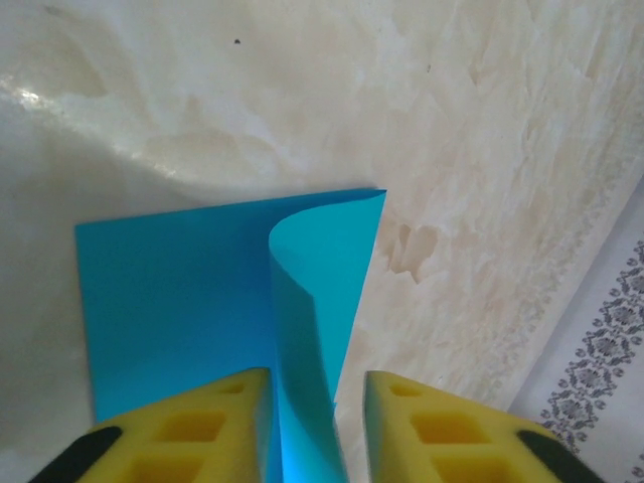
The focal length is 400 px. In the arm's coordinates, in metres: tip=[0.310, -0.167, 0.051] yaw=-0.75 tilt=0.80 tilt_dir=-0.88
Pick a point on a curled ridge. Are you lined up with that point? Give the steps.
Curled ridge: pixel (307, 332)
Spot straight below the gripper: (299, 373)
Error right in the picture ≈ 0.001 m
Error up in the picture ≈ 0.015 m
Picture right, in the arm's axes = (cos(yaw), sin(yaw)) = (cos(-0.75), sin(-0.75)) = (0.732, -0.682)
Picture up, in the arm's axes = (-sin(yaw), cos(yaw)) = (0.682, 0.732)
Move = error right * picture right + error up * picture up = 0.001 * (0.732, -0.682) + 0.015 * (0.682, 0.732) = (0.011, 0.010) m
Goal = tip + move = (0.310, -0.167) + (0.011, 0.010) = (0.321, -0.157) m
Distance to move = sqrt(0.011^2 + 0.010^2) = 0.015 m
Lined up (within 0.02 m)? 0.015 < 0.02, so yes
